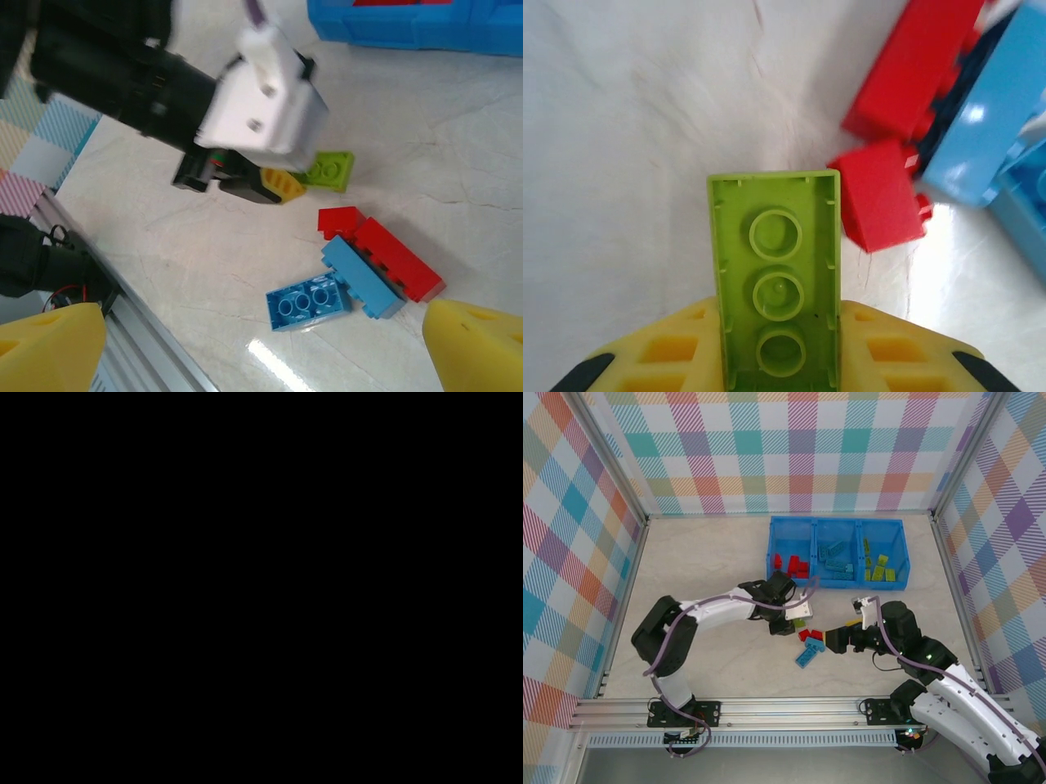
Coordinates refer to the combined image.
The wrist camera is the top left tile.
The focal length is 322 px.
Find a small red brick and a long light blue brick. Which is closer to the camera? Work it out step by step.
Small red brick: at (342, 219), depth ≈ 25.4 cm
Long light blue brick: at (359, 282), depth ≈ 22.8 cm
Comparison: 22.8 < 25.4
Answer: long light blue brick
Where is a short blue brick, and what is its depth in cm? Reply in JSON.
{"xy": [309, 302], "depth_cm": 25.1}
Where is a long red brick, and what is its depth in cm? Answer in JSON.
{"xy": [396, 260], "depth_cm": 22.0}
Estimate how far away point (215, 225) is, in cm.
37.1
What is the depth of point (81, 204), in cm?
57.5
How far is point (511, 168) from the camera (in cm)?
22.9
